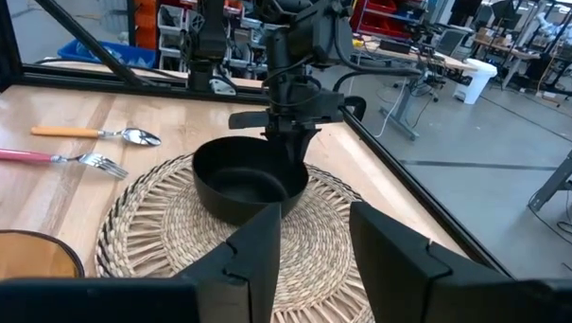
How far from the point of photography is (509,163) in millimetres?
3033

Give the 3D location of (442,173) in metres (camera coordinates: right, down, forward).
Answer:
(1.321, 0.104, 2.559)

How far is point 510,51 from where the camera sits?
493.6cm

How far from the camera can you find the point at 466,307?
0.156 feet

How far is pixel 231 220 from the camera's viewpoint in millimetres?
385

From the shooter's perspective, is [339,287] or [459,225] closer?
[339,287]

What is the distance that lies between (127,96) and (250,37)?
1.745 meters

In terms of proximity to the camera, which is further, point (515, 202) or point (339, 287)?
point (515, 202)

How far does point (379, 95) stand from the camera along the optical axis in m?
4.073

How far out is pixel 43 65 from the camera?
654 millimetres

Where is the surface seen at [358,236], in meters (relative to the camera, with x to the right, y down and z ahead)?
(0.023, 0.023, 0.095)

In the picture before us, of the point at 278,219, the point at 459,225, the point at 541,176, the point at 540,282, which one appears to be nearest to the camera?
the point at 540,282

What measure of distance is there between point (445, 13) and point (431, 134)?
9.028 ft

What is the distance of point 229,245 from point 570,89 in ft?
23.214

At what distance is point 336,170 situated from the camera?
22.84 inches

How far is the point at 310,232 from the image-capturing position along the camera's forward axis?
1.374ft

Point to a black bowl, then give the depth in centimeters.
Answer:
(249, 182), 48.4 centimeters

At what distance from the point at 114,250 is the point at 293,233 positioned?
0.213 metres
